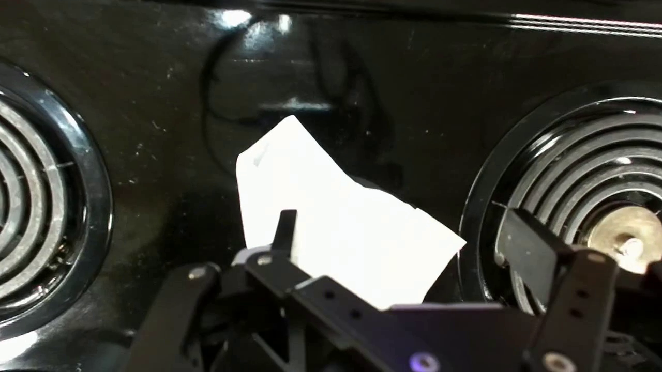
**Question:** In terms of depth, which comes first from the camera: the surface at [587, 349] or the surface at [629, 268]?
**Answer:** The surface at [587, 349]

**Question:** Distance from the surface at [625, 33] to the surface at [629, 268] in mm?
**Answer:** 165 mm

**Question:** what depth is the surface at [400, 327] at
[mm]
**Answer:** 77 mm

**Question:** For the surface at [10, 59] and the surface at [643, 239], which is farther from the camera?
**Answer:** The surface at [643, 239]

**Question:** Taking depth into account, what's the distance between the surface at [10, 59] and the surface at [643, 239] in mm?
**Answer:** 433 mm

